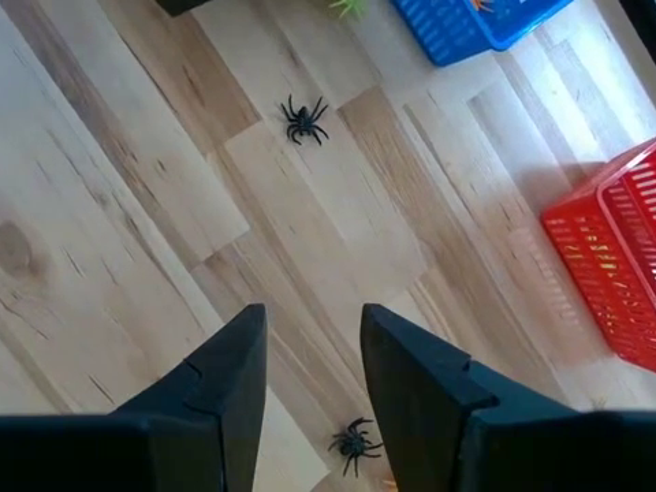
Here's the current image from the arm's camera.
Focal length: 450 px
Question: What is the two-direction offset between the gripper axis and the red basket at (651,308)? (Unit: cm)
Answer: right: 22.1 and down: 7.6

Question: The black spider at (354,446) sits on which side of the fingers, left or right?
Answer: right

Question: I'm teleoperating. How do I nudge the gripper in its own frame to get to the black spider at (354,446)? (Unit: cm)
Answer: right: 3.5, down: 14.8 and forward: 10.9

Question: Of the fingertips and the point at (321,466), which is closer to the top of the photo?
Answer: the fingertips

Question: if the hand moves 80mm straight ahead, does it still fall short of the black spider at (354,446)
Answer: yep

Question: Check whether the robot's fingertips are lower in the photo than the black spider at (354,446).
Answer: nope

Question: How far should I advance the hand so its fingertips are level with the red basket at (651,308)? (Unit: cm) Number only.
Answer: 14.8

